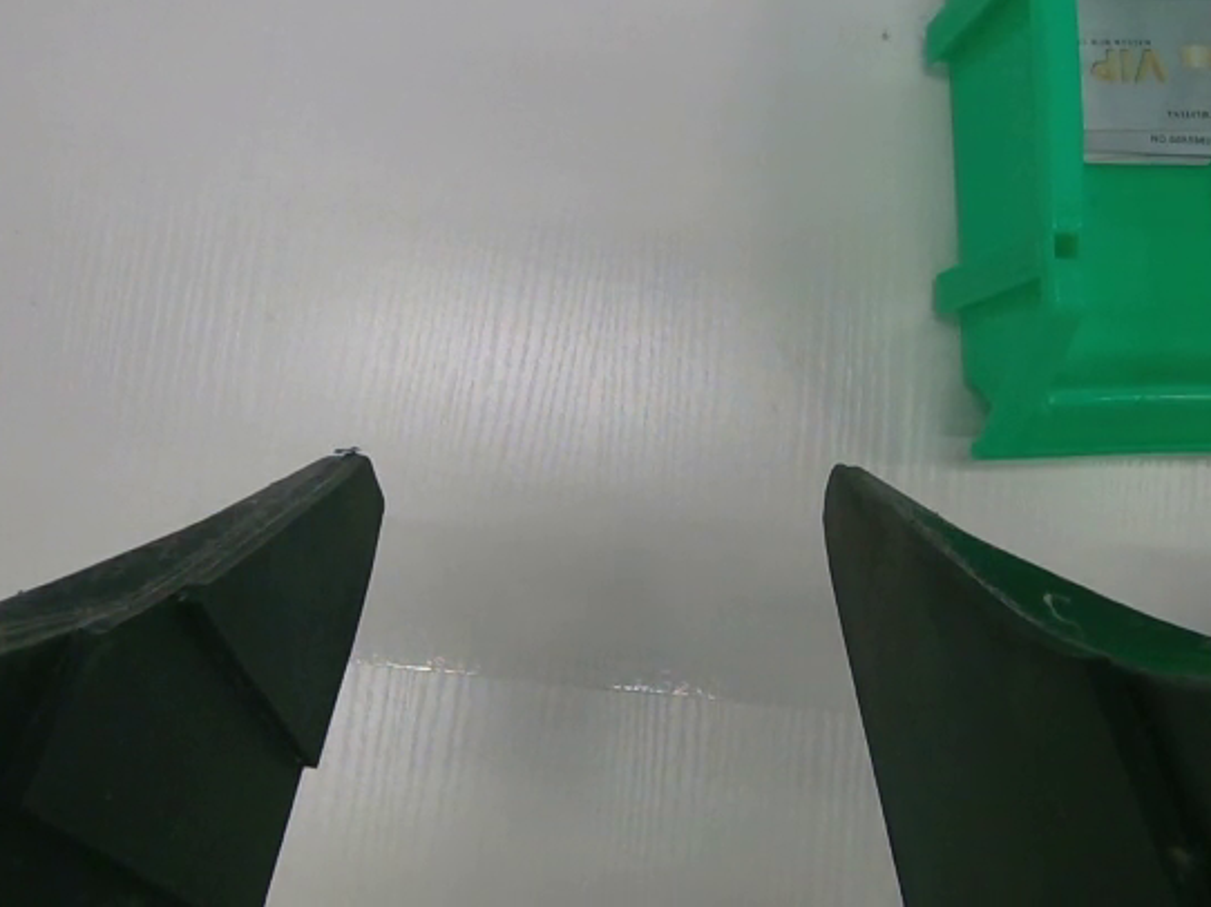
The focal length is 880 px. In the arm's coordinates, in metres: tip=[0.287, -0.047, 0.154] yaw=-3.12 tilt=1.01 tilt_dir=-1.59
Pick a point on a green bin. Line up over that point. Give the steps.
Green bin: at (1154, 421)
Where the gripper would land: (591, 477)
Offset right in the picture: about 0.169 m
Offset up in the picture: about 0.017 m
Picture right, in the arm's axes = (cos(yaw), sin(yaw)) = (cos(-3.12), sin(-3.12)) = (-1.000, -0.022)
Picture up, in the arm's axes = (-sin(yaw), cos(yaw)) = (0.022, -1.000)
Move = offset right * picture right + offset up * picture up = 0.169 * (-1.000, -0.022) + 0.017 * (0.022, -1.000) = (-0.169, -0.021) m
Target = tip + move = (0.287, -0.047) + (-0.169, -0.021) = (0.118, -0.068) m
Length of the move = sqrt((-0.169)^2 + (-0.021)^2) = 0.170 m
Lined up already (within 0.02 m)? 0.170 >= 0.02, so no
